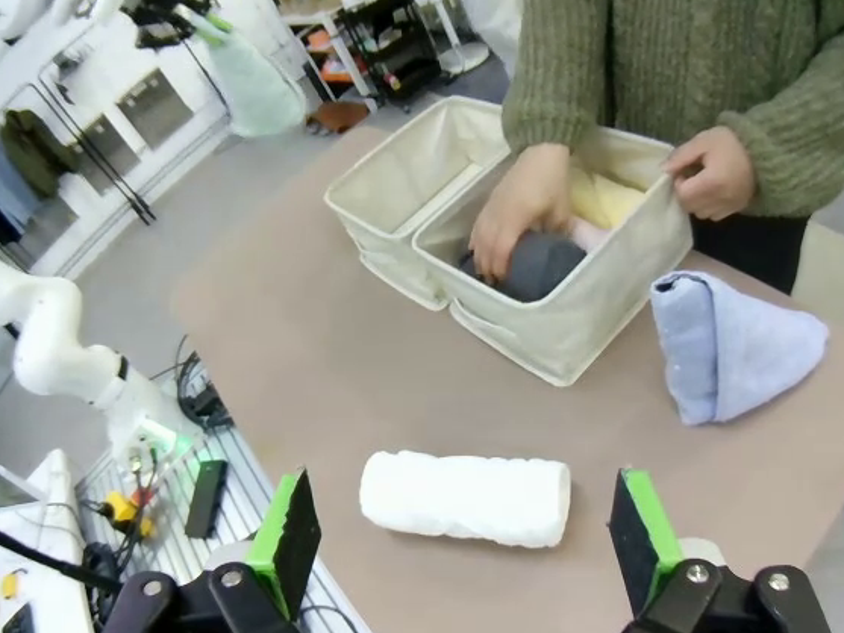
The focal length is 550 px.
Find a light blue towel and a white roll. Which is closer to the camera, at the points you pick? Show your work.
Light blue towel: pixel (735, 349), depth ~ 44.5 cm
White roll: pixel (467, 497), depth ~ 49.5 cm
Compare the depths: 44.5 < 49.5
Closer: light blue towel
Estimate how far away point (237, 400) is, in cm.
80.5
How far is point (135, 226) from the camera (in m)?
3.744
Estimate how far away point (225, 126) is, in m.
4.034
